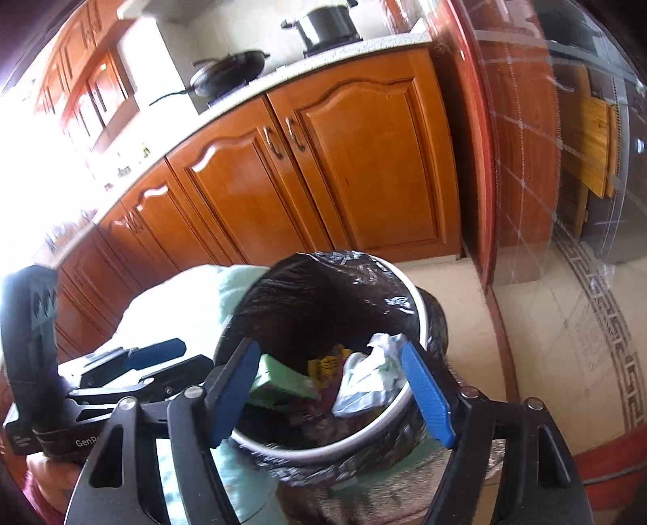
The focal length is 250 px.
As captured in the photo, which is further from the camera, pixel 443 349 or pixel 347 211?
pixel 347 211

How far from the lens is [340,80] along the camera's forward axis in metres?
0.48

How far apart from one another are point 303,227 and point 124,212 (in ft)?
3.10

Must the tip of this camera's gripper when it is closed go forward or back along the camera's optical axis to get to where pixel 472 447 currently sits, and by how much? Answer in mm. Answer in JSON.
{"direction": "back", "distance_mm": 81}

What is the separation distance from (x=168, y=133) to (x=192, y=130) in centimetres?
52.7

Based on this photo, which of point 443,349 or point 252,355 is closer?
point 252,355

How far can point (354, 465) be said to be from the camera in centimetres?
11.3

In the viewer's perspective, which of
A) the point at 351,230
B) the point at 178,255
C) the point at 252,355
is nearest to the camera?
the point at 252,355

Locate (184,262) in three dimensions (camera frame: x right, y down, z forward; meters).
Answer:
(-0.709, -0.072, 1.076)

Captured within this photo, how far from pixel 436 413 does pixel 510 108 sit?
46.7cm

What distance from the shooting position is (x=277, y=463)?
14.0cm

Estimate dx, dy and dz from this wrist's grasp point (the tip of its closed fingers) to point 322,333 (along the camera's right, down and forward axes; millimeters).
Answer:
(-8, 32, 170)

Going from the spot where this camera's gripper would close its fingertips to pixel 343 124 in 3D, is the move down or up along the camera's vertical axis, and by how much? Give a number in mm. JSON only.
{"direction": "up", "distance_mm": 445}

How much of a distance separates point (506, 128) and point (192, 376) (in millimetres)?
562

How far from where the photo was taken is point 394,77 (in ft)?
1.49

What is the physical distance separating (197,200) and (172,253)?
0.40 m

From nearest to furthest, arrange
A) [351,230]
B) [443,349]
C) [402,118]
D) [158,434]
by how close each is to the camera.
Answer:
[158,434] < [443,349] < [402,118] < [351,230]

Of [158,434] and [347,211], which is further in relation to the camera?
[347,211]

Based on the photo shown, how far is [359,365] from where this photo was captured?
0.20m

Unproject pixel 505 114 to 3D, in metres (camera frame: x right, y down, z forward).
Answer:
(0.317, -0.292, 0.288)

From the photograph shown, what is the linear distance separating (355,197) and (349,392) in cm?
64.3

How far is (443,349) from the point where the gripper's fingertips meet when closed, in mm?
78

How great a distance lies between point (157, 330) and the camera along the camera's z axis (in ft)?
1.14

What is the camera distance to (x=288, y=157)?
2.173 feet

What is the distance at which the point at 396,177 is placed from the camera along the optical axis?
0.66 meters

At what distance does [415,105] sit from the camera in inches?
19.71

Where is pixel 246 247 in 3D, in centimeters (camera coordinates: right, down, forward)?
(-32.5, -11.7, 94.5)
